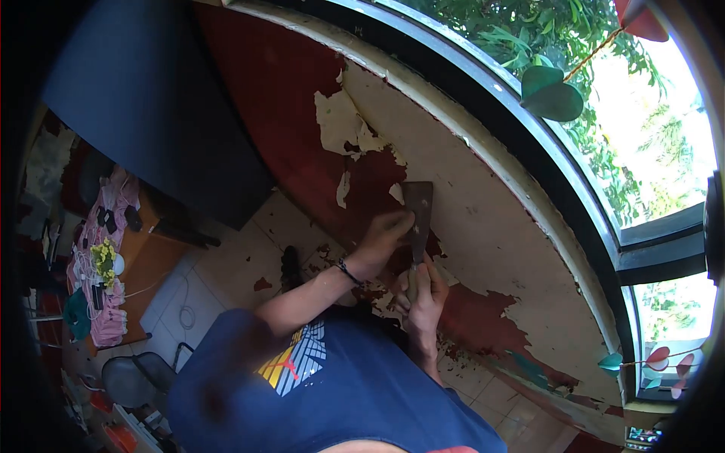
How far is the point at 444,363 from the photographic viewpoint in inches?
57.21

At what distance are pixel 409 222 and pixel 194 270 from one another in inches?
65.58

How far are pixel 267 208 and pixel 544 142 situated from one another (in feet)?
5.101

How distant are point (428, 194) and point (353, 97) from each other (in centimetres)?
15.8

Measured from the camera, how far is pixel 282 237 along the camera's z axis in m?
1.470

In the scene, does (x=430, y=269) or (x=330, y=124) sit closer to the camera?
(x=330, y=124)

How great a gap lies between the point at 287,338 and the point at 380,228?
0.246 m

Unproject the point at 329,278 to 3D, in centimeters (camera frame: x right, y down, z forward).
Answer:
(-6.4, 8.0, 35.0)

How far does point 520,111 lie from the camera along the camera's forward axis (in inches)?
6.55

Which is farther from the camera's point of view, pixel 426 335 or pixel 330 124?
pixel 426 335

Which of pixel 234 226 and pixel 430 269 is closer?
pixel 430 269

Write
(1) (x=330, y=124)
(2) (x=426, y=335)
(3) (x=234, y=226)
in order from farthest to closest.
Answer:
(3) (x=234, y=226) > (2) (x=426, y=335) > (1) (x=330, y=124)

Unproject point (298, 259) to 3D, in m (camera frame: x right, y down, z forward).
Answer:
(-0.465, 0.212, 1.452)

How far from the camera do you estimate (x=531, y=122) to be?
16.6cm

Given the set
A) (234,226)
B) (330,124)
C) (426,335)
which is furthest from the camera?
(234,226)

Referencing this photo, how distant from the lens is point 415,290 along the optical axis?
1.081 ft

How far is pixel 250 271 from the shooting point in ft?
4.505

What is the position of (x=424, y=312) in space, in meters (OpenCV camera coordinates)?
(0.078, 0.121, 0.308)

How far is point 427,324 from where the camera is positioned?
1.019ft

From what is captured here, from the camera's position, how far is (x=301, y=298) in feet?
1.167

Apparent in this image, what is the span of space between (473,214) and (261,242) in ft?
4.716

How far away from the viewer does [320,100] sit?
0.261 meters

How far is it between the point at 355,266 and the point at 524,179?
0.254m
